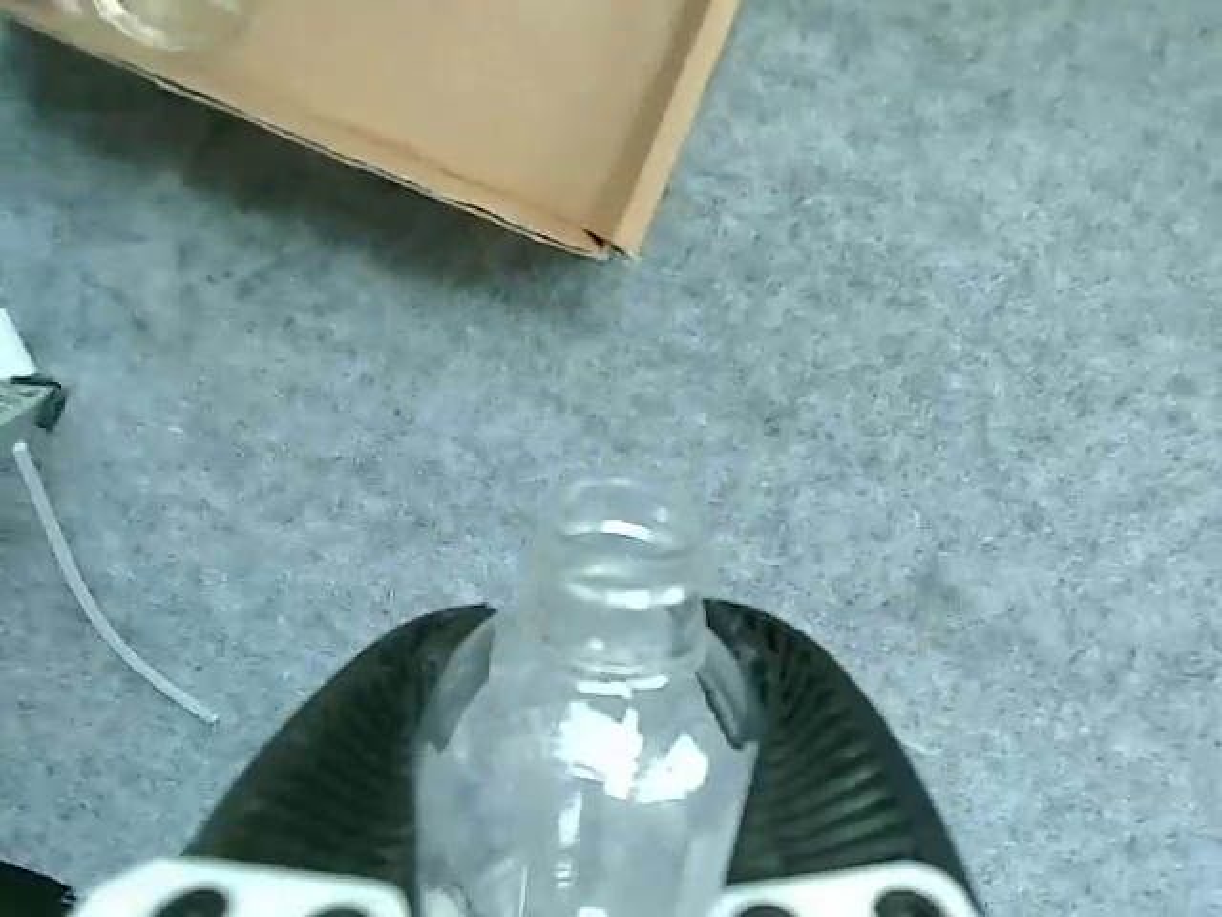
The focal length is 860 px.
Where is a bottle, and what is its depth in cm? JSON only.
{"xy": [617, 682], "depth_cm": 11.0}
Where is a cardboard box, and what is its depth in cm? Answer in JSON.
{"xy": [541, 115], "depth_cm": 20.4}
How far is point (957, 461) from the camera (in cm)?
23.6
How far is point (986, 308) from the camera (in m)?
0.225
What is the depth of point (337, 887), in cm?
7.4
